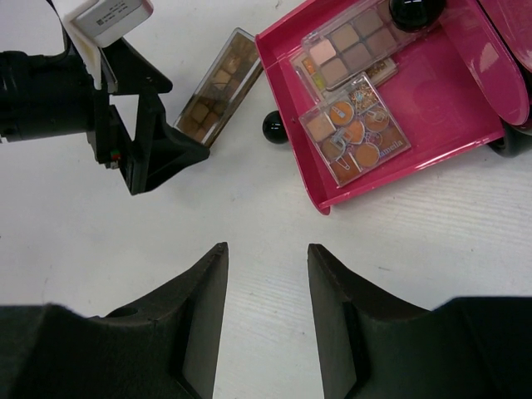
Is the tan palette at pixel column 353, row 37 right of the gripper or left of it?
right
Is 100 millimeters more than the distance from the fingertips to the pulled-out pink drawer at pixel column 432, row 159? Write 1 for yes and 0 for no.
0
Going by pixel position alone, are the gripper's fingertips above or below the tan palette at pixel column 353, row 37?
below
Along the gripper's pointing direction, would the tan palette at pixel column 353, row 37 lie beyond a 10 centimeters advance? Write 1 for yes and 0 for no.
1
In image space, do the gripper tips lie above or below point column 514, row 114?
below
